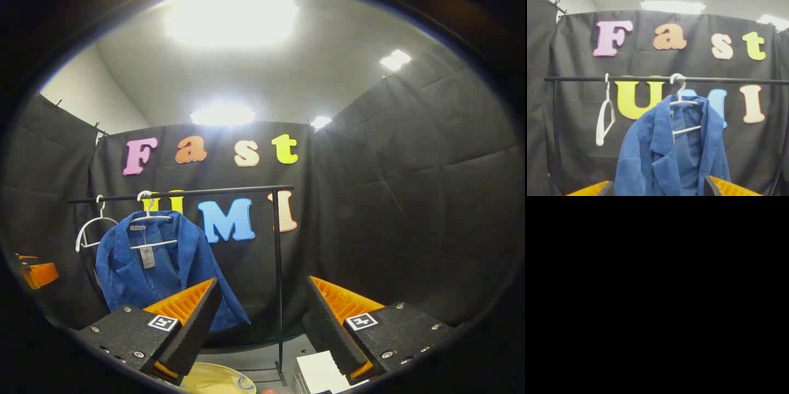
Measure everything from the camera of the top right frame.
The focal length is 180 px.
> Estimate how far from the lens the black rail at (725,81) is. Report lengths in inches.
Approx. 24 in
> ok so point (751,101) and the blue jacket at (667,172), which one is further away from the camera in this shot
Point (751,101)
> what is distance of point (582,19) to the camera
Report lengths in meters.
Approx. 1.26 m
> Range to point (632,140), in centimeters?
Approx. 45 cm
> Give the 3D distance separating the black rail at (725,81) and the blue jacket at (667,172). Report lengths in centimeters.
Approx. 41 cm
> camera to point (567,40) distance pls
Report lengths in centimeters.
Approx. 123 cm
